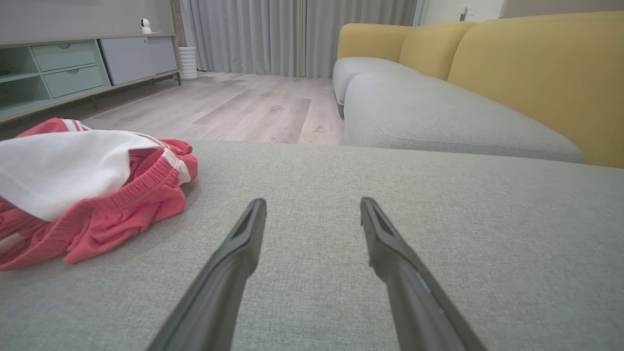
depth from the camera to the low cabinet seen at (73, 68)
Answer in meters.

Approximately 1.415 m.

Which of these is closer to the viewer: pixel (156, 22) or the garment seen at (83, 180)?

The garment seen at (83, 180), it seems.

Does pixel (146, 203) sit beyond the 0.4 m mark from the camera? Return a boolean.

False

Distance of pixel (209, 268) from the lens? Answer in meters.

Around 0.070 m.

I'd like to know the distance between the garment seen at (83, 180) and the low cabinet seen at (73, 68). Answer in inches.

Straight line: 75.6 in.

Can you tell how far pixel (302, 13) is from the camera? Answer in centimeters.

Estimated at 304.2 cm.

